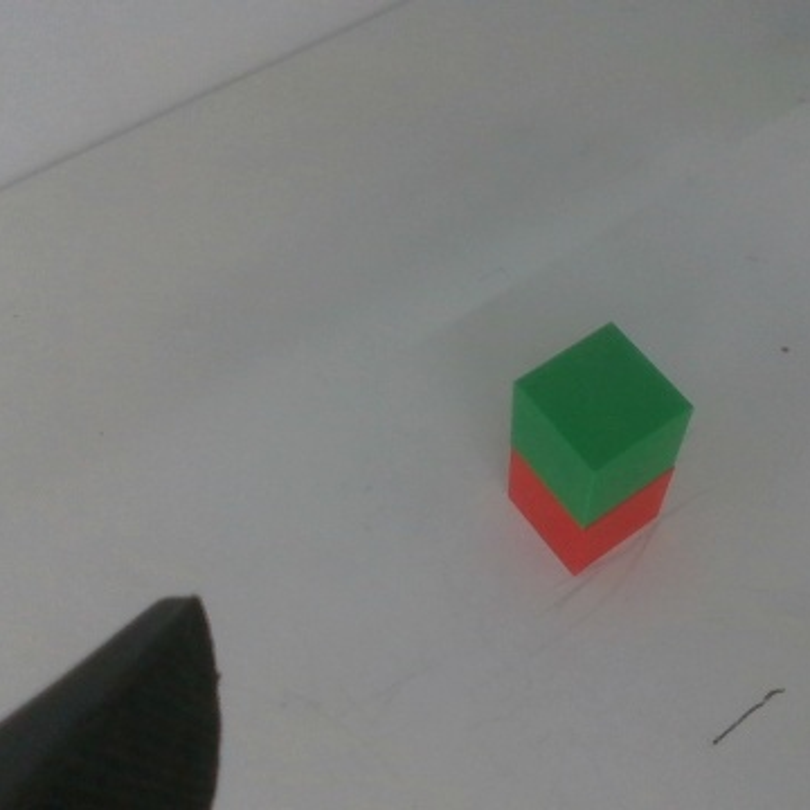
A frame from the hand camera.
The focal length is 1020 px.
Question: From the fingertips, how far forward (along the gripper axis) is the red cube located at (563, 520)?
Answer: 11 inches

Question: How far is the red cube located at (563, 520) laterally from where the fingertips are?
Answer: 1 inch right

